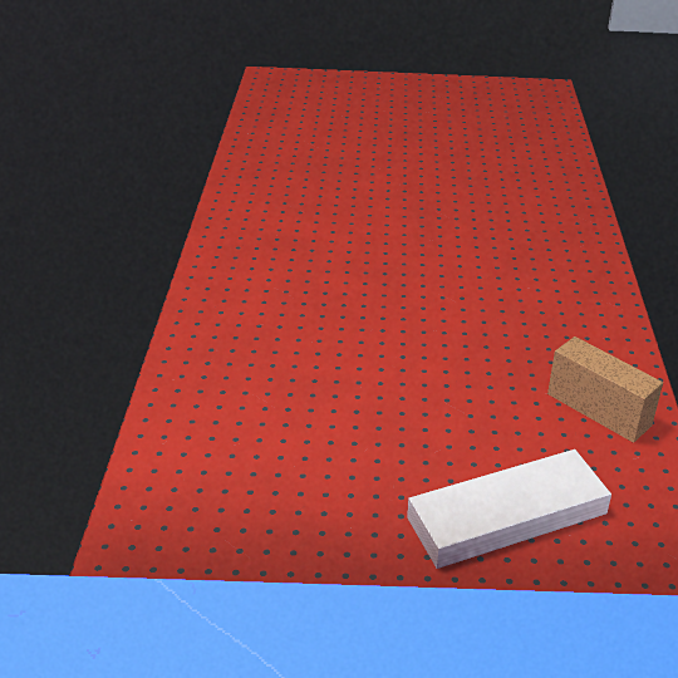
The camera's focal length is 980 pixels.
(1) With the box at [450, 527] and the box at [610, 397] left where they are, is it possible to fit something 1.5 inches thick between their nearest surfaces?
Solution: Yes
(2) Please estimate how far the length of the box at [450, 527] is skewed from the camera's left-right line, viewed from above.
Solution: 21°
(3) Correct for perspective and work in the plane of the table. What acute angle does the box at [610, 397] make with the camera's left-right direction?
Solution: 45°
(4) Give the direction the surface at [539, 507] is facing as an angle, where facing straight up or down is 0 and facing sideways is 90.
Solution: 1°
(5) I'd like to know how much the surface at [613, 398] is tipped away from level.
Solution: 90°
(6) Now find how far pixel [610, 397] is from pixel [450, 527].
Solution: 9.2 inches
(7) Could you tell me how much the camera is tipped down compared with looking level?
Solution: 37°
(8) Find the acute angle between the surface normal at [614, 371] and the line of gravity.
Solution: 0°
